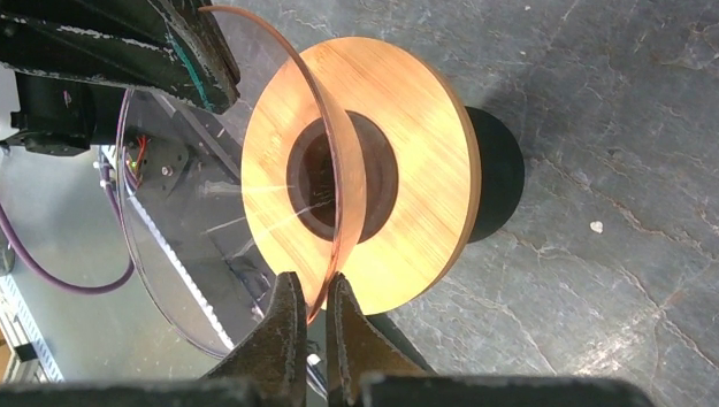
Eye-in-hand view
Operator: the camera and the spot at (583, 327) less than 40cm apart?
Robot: Yep.
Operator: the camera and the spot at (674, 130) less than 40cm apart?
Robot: Yep.
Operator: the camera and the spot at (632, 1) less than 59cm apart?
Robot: Yep.
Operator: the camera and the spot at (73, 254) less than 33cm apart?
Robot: Nope.
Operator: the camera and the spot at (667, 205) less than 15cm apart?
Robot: Nope.
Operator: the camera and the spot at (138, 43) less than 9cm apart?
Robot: Nope.
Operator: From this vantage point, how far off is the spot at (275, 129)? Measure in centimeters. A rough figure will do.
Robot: 20cm.
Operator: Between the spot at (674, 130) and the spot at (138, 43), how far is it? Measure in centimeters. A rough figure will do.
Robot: 26cm.
